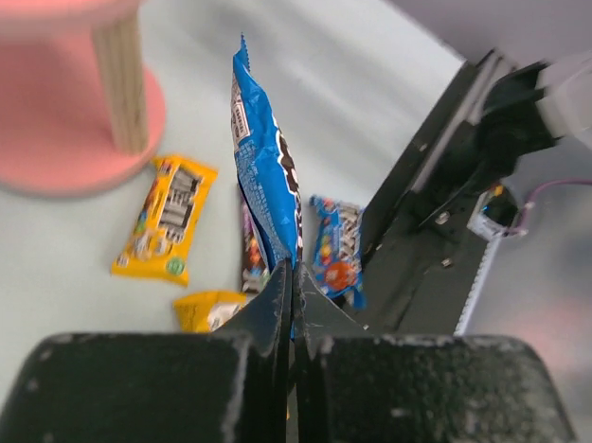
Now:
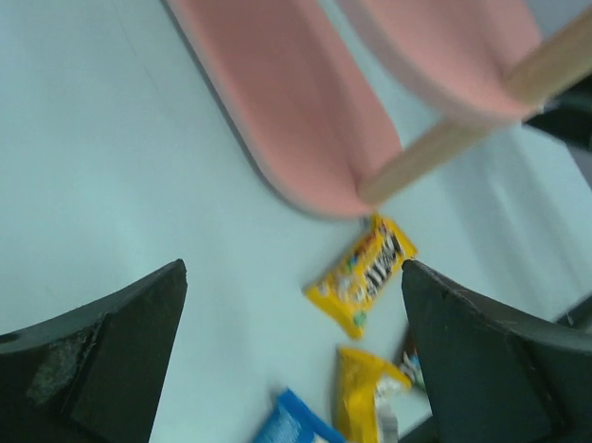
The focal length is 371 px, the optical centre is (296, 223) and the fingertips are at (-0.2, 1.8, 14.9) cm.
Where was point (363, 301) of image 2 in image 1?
[167, 249]
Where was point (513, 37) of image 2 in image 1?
out of view
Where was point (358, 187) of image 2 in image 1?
[113, 141]
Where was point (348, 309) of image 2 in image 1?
[155, 265]
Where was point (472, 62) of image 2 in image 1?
out of view
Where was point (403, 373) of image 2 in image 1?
[244, 291]
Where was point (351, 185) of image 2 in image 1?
[105, 143]
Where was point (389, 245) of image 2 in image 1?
[184, 180]
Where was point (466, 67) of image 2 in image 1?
out of view
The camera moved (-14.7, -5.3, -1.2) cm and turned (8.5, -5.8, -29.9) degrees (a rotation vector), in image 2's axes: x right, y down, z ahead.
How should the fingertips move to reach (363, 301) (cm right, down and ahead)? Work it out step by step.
In image 1: (167, 249)
Lens distortion: small
With the camera's turn undone = (167, 249) rotated by (-8.5, 5.8, 29.9) degrees = (196, 244)
Disparity in x = 196 − 363 = -167 px
Pixels from centre = 196 − 296 = -100 px
Depth = (focal length × move right − pixels from centre × move ahead) / disparity = (371 × (-14.7) − (-100) × (-1.2)) / (-167) = (-5453.7 − 120) / (-167) = -5573.7 / (-167) = 33.4 cm
Right of the camera = (x − centre x) × depth / focal length = (363 − 296) × 33.4 / 371 = 6.0 cm
Down from the camera = (y − centre y) × depth / focal length = (301 − 223) × 33.4 / 371 = 7.0 cm
Offset = (right, down, depth) − fingertips = (6.0, 7.0, 33.4) − (-0.2, 1.8, 14.9) = (6.2, 5.2, 18.5) cm
If I closed now, would that point be between the fingertips? no
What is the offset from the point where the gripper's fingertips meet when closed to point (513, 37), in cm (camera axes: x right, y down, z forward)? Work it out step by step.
In image 1: out of view, so can't triangulate
Depth ≈ 26.3 cm
Right of the camera ≈ 15.6 cm
Down from the camera ≈ -13.4 cm
Offset = (right, down, depth) − fingertips = (15.6, -13.4, 26.3) − (-0.2, 1.8, 14.9) = (15.8, -15.2, 11.4) cm
If I closed now, would that point be between the fingertips? no
